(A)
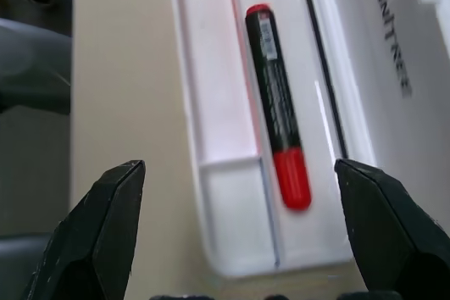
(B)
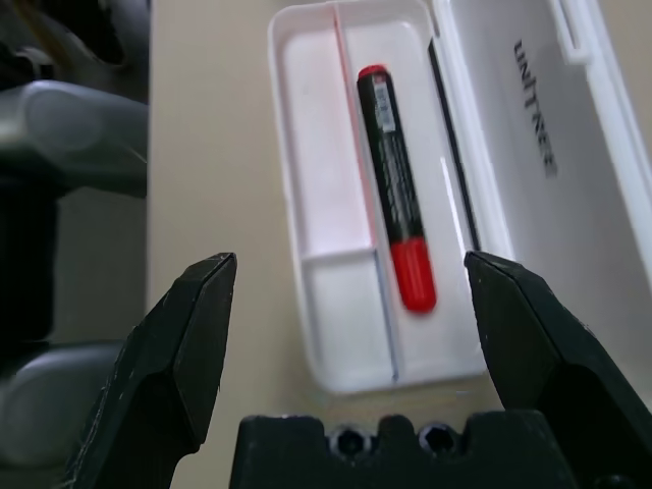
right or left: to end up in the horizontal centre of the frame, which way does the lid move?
left
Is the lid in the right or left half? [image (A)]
right
